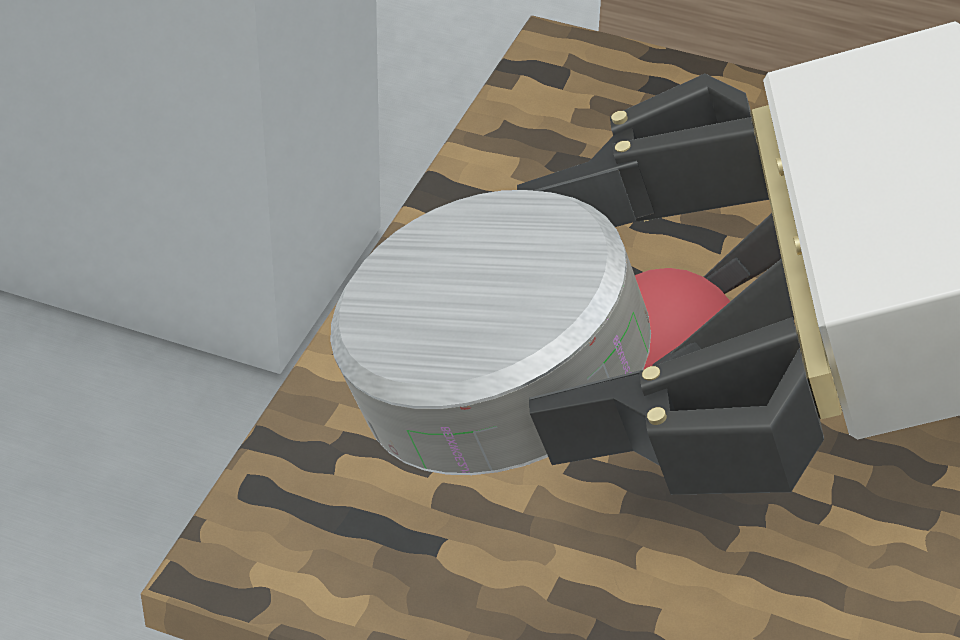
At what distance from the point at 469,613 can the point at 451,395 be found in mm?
452

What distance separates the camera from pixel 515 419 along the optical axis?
516mm

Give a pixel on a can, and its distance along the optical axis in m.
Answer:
(486, 326), 0.525 m

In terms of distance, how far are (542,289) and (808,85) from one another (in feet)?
0.317

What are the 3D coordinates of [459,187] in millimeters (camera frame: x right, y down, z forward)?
(-12, -79, 1185)

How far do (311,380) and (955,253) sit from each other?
2.024 ft

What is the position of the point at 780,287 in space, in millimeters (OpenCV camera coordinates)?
(121, -13, 799)

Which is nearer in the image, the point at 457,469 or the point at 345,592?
the point at 457,469

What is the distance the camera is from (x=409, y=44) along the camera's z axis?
245.3 centimetres

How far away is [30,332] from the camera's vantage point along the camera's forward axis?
2060 mm

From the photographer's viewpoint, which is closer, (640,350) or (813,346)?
(813,346)

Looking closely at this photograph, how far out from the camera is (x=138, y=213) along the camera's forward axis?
6.368 ft

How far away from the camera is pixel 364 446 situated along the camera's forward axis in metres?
1.028

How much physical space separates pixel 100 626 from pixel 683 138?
1.321 meters

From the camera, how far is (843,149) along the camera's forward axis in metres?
0.526

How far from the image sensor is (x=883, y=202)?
50.5 cm

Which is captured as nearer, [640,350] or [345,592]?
[640,350]

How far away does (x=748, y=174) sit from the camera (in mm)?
568
